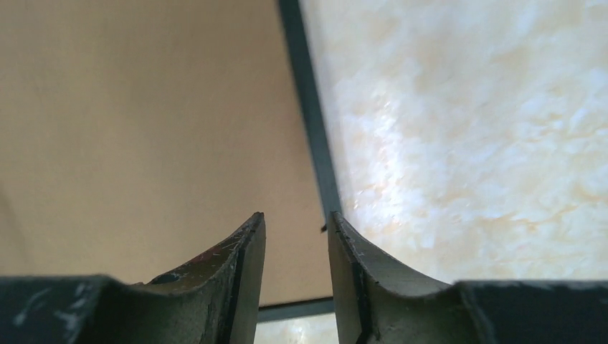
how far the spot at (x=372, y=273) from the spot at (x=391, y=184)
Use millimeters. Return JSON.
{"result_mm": 181}
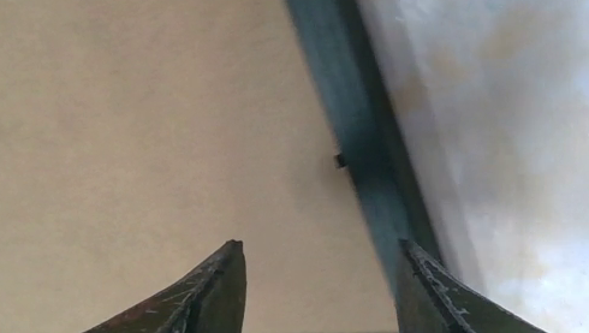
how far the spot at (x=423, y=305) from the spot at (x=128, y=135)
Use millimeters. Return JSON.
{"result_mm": 147}
